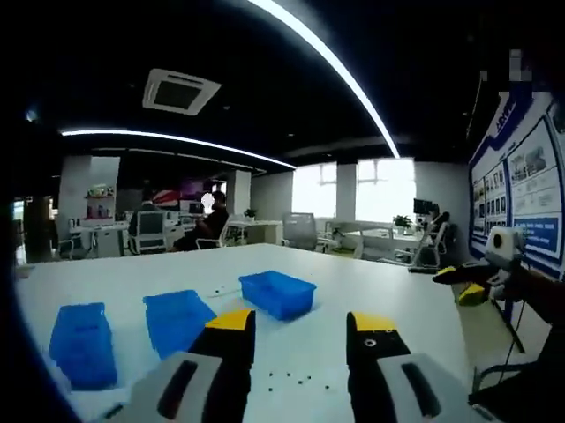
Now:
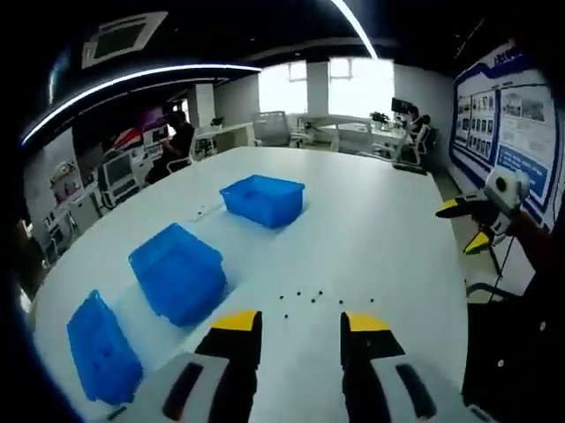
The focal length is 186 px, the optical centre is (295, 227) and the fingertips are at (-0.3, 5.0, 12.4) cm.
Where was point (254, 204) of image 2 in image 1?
[267, 295]
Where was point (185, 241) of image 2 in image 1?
[198, 308]
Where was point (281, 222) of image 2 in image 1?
[289, 316]
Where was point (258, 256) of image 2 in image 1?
[261, 339]
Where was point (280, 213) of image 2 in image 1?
[289, 308]
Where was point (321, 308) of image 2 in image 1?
[308, 390]
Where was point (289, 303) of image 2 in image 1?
[278, 380]
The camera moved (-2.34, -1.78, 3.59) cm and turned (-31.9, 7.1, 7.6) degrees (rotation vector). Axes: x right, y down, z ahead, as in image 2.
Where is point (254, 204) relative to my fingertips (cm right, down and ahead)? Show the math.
In image 1: (267, 295)
Lens distortion: too large to triangulate
Estimated depth ≈ 35.2 cm
Right of the camera ≈ -7.9 cm
Down from the camera ≈ -4.7 cm
Offset = (right, down, depth) - fingertips = (-7.9, -4.7, 35.2) - (-0.3, 5.0, 12.4) = (-7.6, -9.7, 22.8) cm
Would closing now pinch that exact spot? no
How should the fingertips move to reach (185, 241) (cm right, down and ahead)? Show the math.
In image 1: (198, 308)
Lens distortion: too large to triangulate
Estimated depth ≈ 29.5 cm
Right of the camera ≈ -20.0 cm
Down from the camera ≈ 2.5 cm
Offset = (right, down, depth) - fingertips = (-20.0, 2.5, 29.5) - (-0.3, 5.0, 12.4) = (-19.7, -2.5, 17.1) cm
Would closing now pinch that exact spot? no
